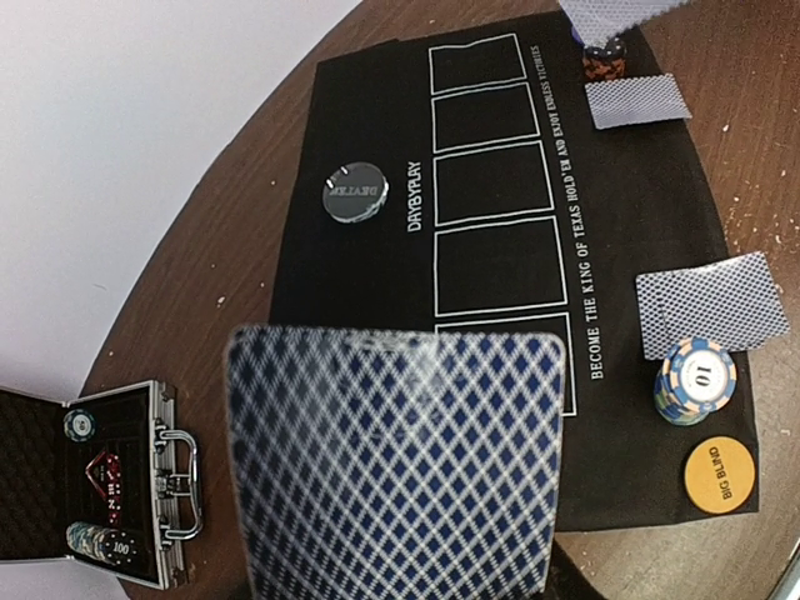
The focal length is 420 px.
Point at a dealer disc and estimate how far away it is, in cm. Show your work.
Position in the image: (356, 190)
Opposite edges: (330, 213), (381, 172)
Size in pixels = √((381 - 330)² + (213 - 172)²) = 65 px
Actual size ≈ 5.8 cm
Distance = focal length · actual size / size in pixels = 420 · 5.8 / 65 = 37.5 cm
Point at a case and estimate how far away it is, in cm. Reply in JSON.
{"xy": [156, 488], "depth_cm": 31.6}
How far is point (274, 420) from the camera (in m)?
0.062
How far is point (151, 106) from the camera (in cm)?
39.2
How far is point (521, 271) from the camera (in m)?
0.296
